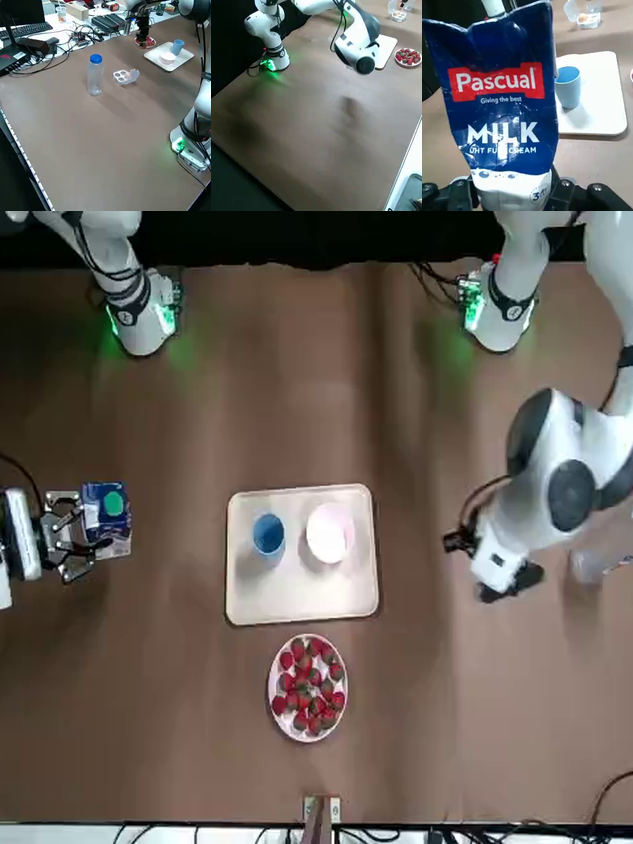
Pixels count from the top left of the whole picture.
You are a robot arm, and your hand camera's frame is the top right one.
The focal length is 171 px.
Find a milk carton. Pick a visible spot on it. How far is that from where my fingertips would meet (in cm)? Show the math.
Where the fingertips would meet: pixel (518, 165), depth ≈ 15.6 cm
Milk carton: pixel (502, 101), depth ≈ 10.0 cm
Ahead = object depth - fingertip depth = 10.0 - 15.6 = -5.6 cm
Right of the fingertips ≈ -0.6 cm
Down from the fingertips ≈ -5.7 cm
Total distance = √(ahead² + right² + down²) = √((-5.6)² + (-0.6)² + (-5.7)²) = 8.0 cm
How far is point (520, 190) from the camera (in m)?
0.096
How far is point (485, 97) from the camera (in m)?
0.099
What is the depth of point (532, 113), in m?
0.100
